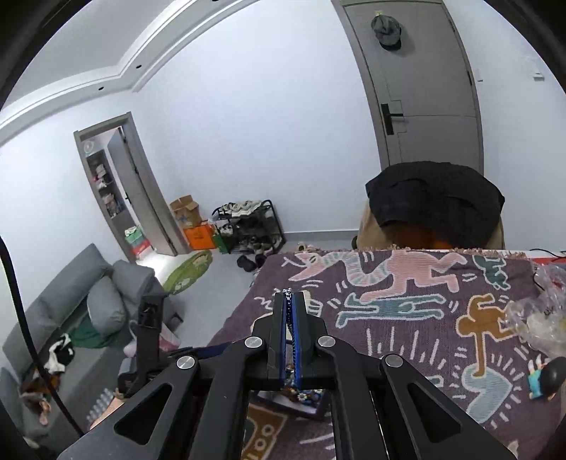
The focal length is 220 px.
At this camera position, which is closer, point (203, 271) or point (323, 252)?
point (323, 252)

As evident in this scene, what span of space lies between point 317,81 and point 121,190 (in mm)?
3196

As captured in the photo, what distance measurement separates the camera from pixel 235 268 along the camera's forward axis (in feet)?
6.85

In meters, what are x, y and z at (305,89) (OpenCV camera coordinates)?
(0.140, -1.160, 1.343)

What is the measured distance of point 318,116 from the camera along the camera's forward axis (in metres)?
1.44

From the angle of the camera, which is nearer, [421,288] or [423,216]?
[421,288]

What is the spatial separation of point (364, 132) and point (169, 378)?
5.580ft

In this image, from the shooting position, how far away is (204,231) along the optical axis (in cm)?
249.6

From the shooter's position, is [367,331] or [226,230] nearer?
[367,331]

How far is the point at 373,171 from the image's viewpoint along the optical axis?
153.6 cm

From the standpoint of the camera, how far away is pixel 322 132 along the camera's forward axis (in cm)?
150.3

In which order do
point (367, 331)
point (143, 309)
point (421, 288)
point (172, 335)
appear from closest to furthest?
point (143, 309) < point (367, 331) < point (421, 288) < point (172, 335)

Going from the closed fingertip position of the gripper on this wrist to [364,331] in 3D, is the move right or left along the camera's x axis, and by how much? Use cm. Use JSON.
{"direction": "right", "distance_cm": 14.6}

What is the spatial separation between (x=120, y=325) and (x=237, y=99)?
6.396ft

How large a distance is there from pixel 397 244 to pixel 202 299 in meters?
1.68

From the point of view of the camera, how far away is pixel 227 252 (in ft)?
7.76

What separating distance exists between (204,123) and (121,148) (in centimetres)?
136.9

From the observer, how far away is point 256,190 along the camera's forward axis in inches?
79.96

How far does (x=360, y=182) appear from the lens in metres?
1.62

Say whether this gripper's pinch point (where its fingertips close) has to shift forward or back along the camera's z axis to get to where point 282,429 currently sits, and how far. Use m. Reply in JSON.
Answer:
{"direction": "forward", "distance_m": 0.121}

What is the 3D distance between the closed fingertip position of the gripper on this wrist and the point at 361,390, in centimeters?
8.0

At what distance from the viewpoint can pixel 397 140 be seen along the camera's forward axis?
131.1cm

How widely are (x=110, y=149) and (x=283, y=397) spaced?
11.416 ft

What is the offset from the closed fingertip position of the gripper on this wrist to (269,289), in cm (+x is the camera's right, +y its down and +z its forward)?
(-4.6, 8.3, 42.5)

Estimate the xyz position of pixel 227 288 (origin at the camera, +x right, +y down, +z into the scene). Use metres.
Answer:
(-0.517, 0.397, 1.842)

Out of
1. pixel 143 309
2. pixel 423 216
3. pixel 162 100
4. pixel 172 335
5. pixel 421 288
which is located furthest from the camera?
pixel 162 100

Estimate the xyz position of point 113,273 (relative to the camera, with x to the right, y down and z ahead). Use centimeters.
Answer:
(-164.2, 28.4, 156.8)
